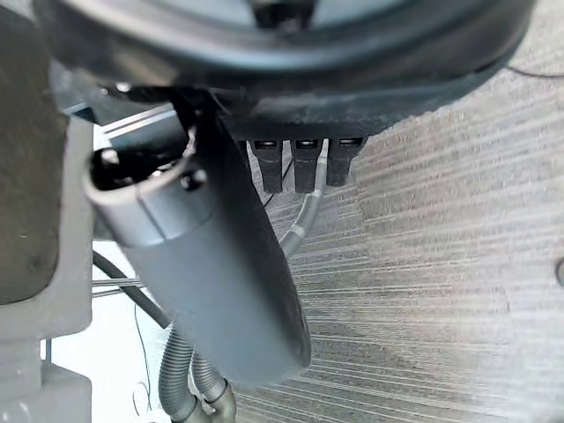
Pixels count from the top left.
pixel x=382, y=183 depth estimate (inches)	25.9
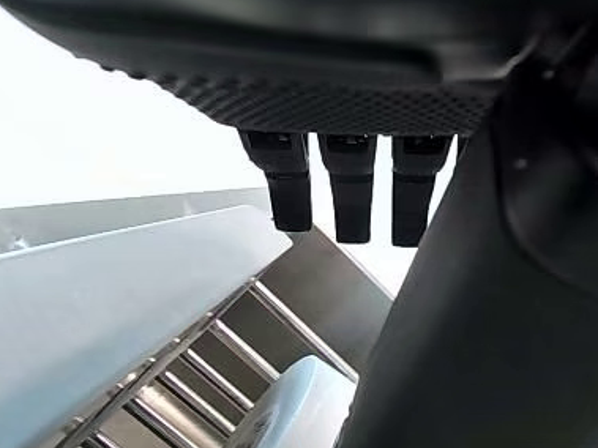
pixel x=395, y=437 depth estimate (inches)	2.3
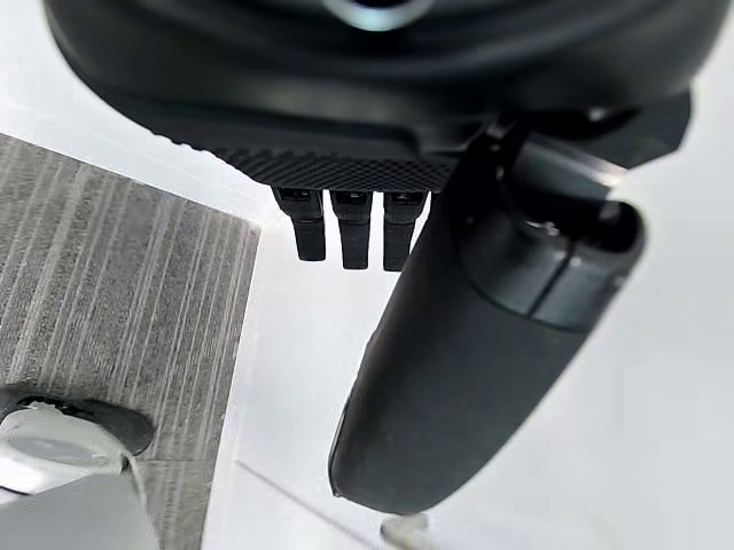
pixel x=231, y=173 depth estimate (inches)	20.9
